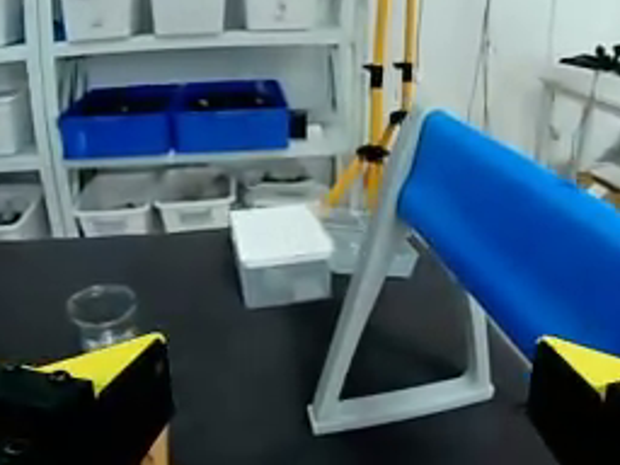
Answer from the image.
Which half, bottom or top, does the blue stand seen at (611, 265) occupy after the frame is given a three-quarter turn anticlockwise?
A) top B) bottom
B)

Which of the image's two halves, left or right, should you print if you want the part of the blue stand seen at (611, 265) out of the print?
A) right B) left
B)

